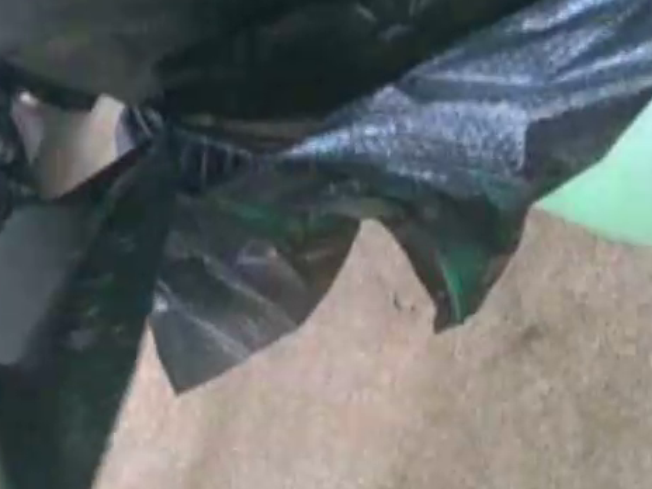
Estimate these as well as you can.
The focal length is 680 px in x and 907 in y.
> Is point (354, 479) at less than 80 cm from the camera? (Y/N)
Y
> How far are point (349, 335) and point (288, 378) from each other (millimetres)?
Roughly 67 mm
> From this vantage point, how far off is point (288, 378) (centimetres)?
Roughly 64 cm
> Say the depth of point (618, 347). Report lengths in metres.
Roughly 0.47 m
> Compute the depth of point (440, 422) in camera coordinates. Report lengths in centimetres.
Roughly 54 cm
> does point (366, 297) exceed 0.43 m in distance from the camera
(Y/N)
Y
